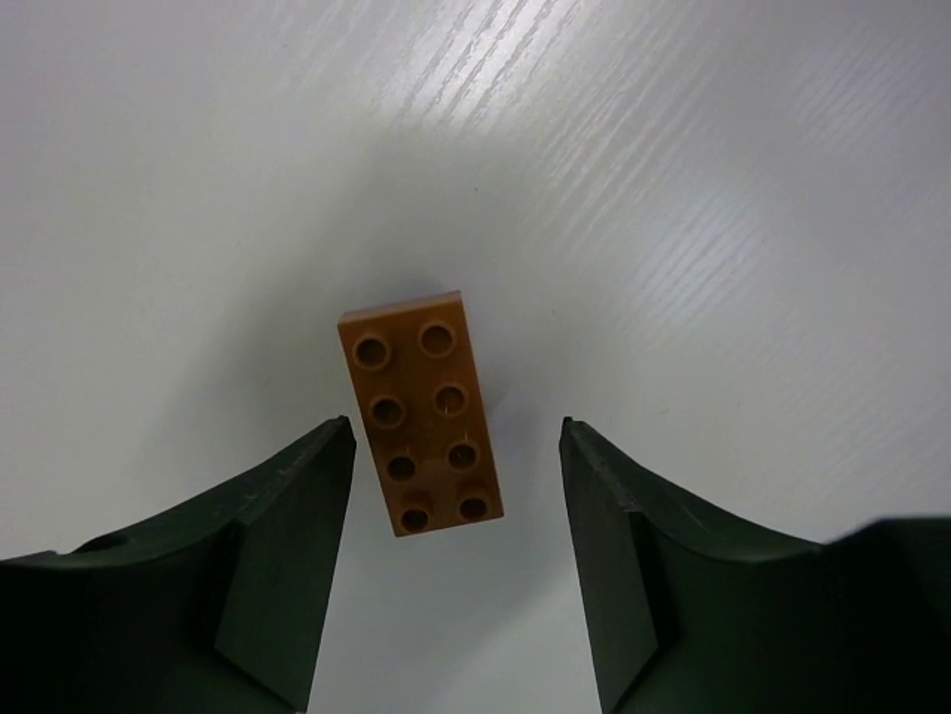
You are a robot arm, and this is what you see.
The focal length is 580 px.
Across, is the orange lego bigger than 0.013 m? Return a boolean. true
Looking at this photo, what's the depth of the orange lego? [m] It's 0.147 m away.
